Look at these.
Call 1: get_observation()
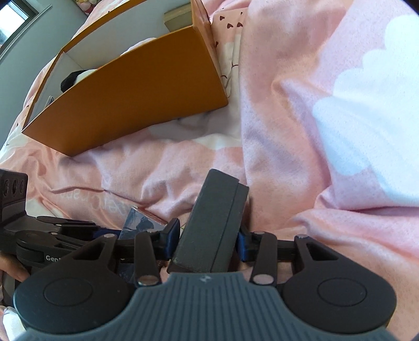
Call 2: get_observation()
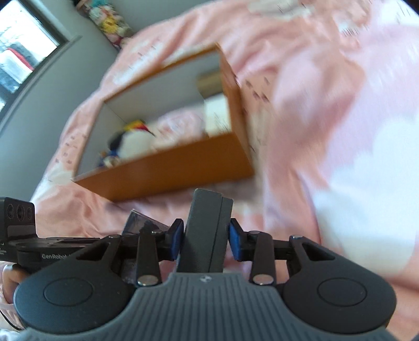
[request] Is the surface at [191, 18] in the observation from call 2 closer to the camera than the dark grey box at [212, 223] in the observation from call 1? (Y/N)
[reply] N
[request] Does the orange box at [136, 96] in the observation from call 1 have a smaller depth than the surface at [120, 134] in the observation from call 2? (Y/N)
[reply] Y
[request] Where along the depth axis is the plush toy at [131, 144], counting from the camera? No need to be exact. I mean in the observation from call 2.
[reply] roughly 31 centimeters
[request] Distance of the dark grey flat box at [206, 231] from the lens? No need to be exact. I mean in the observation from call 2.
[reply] roughly 12 centimeters
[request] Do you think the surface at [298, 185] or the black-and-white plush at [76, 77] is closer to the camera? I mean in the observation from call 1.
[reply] the surface at [298, 185]
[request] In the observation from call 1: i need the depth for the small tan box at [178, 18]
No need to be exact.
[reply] roughly 23 centimeters
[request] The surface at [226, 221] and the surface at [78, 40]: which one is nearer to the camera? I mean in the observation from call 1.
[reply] the surface at [226, 221]
